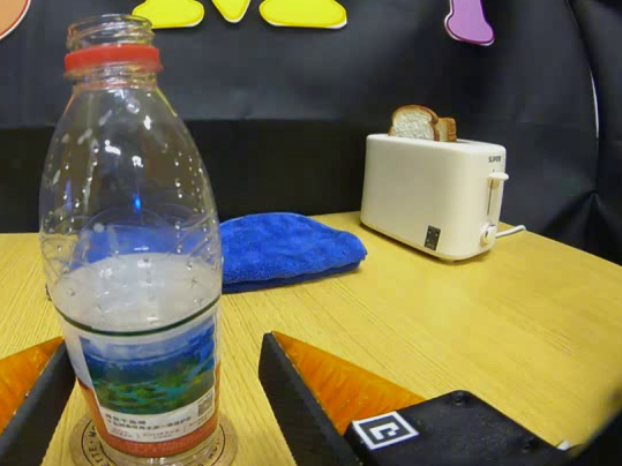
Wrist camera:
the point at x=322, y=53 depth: 504 mm
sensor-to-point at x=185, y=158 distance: 99 mm
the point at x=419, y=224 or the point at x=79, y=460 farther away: The point at x=419, y=224
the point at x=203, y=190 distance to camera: 107 mm
